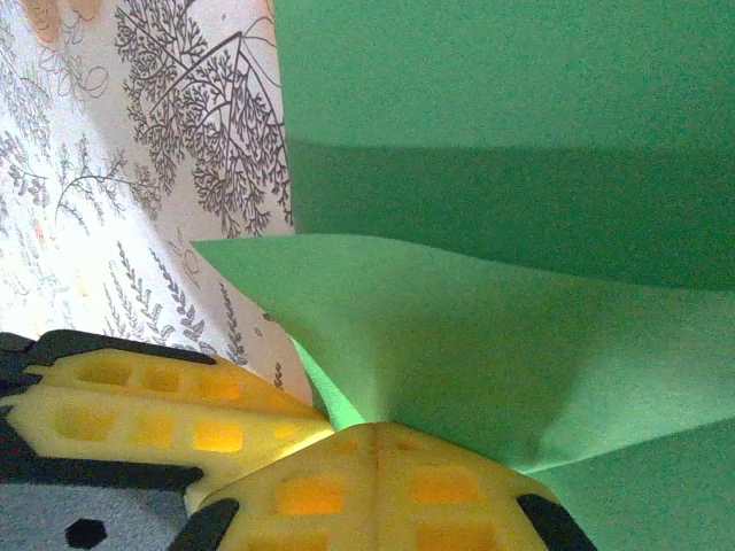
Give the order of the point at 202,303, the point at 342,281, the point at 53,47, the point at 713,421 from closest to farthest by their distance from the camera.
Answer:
the point at 713,421
the point at 342,281
the point at 202,303
the point at 53,47

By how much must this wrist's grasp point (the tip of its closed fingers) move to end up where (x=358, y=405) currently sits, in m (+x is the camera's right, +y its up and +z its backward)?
(-0.004, 0.008, -0.001)

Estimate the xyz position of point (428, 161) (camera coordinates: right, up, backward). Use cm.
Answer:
(0.9, 1.8, -7.0)

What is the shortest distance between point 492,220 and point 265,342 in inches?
2.91

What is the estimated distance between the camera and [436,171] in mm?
69

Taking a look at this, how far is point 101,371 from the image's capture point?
0.326 ft

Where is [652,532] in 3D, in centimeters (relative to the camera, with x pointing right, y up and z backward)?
(4.0, -3.7, -6.3)

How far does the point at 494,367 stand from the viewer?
2.75 inches

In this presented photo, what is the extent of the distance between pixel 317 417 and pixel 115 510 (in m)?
0.045

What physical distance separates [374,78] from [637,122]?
0.039 m

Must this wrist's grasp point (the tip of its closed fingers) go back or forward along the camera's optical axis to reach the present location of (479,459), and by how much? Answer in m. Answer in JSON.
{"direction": "back", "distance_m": 0.020}

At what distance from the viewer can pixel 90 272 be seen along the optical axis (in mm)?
206

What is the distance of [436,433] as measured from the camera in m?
0.082

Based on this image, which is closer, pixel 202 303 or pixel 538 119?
pixel 538 119

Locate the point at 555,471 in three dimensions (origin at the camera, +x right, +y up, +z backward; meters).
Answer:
(0.030, -0.032, -0.072)

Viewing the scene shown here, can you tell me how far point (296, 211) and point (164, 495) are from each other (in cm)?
5.7

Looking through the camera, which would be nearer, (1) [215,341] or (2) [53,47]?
(1) [215,341]

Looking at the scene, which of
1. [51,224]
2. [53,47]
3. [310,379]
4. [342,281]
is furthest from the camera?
[51,224]

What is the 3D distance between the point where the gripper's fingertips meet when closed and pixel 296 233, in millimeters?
48

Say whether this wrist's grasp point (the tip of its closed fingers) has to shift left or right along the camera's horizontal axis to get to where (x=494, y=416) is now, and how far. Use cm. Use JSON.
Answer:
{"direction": "right", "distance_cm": 1.9}

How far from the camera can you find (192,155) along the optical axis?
0.116 m

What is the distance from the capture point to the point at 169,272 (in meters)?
0.147

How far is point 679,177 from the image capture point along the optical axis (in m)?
0.049

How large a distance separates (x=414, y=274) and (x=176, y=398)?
0.196ft

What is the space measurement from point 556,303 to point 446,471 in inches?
1.25

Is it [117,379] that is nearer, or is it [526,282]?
[526,282]

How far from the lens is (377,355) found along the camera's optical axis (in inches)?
3.35
